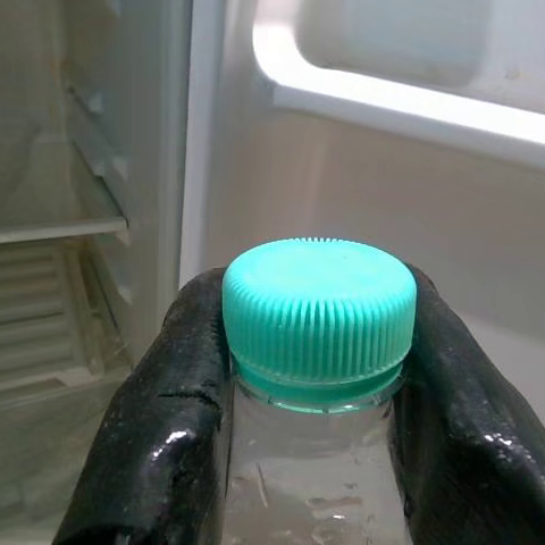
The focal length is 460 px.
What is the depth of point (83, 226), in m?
0.376
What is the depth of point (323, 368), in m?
0.062
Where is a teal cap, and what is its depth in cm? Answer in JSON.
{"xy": [318, 312], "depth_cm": 6.1}
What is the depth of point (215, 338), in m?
0.068
